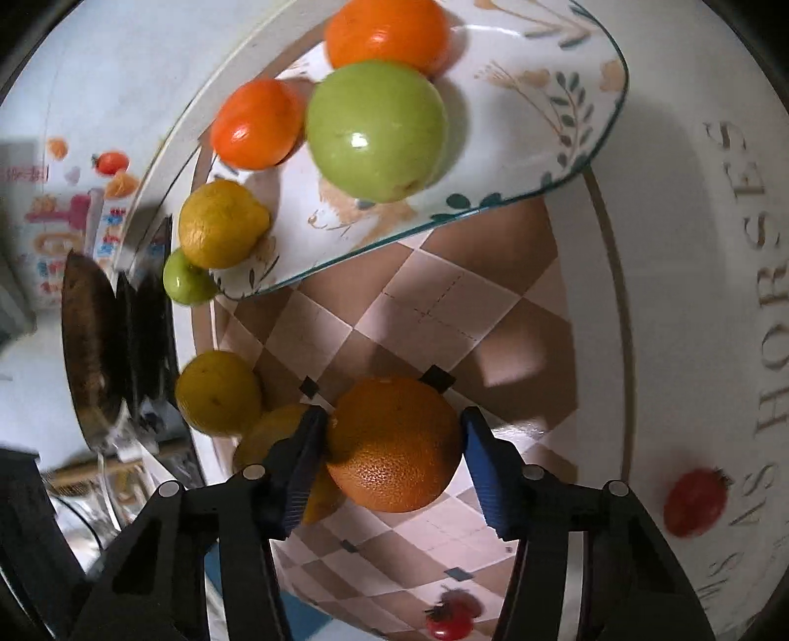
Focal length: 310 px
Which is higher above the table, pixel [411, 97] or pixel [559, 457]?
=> The one that's higher is pixel [411, 97].
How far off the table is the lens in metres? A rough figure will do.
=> The lens's height over the table is 0.12 m.
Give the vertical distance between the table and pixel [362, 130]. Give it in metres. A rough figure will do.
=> Relative to the table, the height of pixel [362, 130] is 0.05 m.
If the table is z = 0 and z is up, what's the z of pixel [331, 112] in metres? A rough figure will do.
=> Measured up from the table, pixel [331, 112] is at 0.06 m.
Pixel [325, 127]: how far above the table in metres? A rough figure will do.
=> Measured up from the table, pixel [325, 127] is at 0.06 m.
